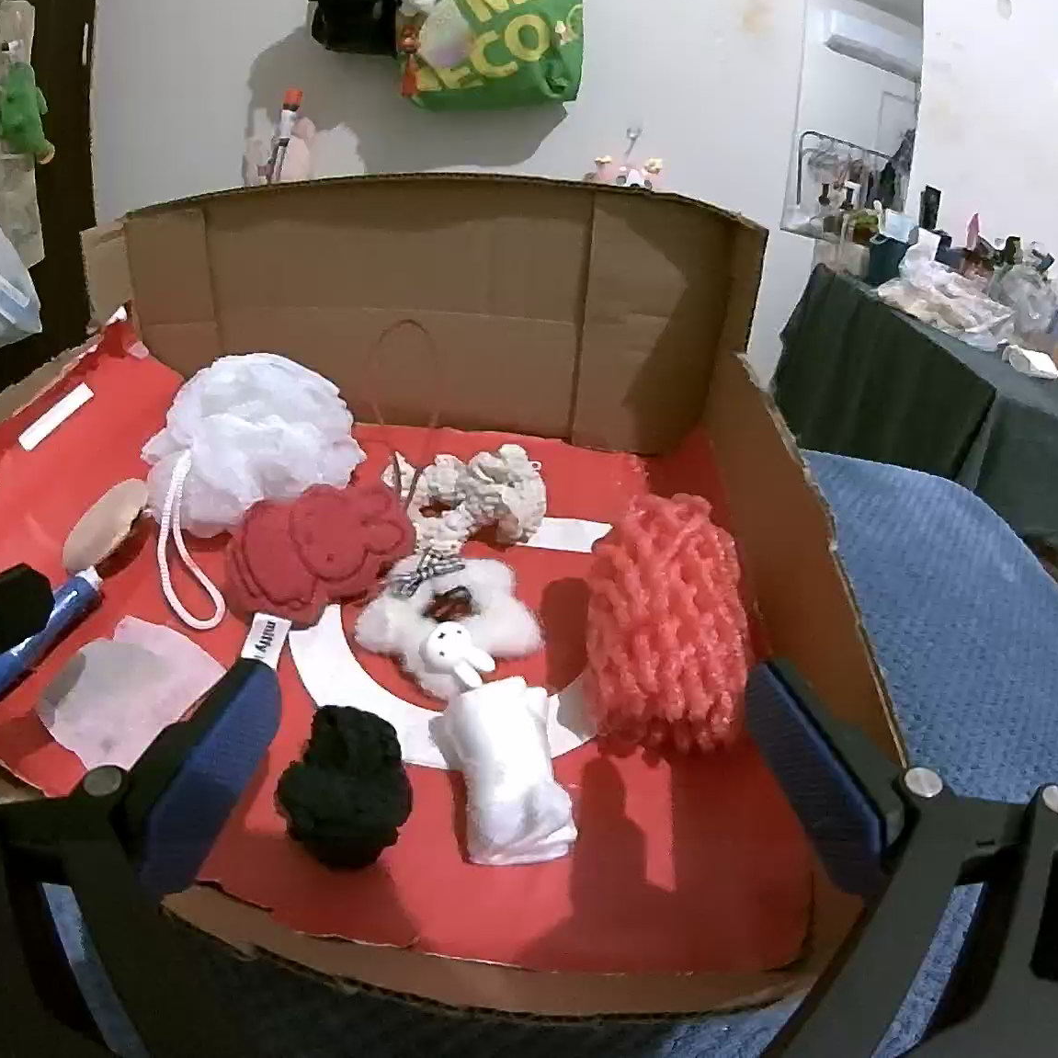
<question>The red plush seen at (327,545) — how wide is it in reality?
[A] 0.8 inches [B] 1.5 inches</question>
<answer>[B]</answer>
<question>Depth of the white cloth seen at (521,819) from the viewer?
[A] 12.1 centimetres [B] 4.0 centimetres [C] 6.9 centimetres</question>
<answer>[A]</answer>
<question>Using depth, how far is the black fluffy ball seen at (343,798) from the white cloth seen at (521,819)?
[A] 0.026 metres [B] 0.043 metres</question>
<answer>[B]</answer>
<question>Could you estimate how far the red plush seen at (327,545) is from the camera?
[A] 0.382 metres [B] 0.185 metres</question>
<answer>[B]</answer>
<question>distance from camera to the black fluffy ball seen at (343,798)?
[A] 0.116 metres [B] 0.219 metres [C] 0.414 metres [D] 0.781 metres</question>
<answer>[A]</answer>
